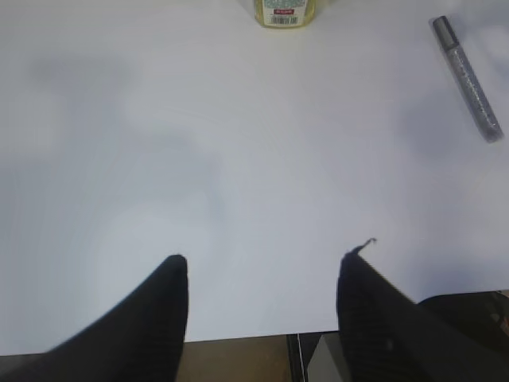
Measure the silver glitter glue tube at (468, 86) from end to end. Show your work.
Actual size ≈ 13.1 cm
Endpoints: (436, 18), (495, 141)
Size in pixels = √((495 - 436)² + (141 - 18)²) = 136 px
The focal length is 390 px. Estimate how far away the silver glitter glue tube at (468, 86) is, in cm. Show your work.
Distance from the camera = focal length · actual size / size in pixels = 390 · 13.1 / 136 = 37.6 cm
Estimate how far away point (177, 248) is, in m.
0.38
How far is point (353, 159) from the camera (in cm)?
38.0
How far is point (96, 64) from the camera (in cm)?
39.7
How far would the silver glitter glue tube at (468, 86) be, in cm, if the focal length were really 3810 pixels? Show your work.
Distance from the camera = focal length · actual size / size in pixels = 3810 · 13.1 / 136 = 367.0 cm
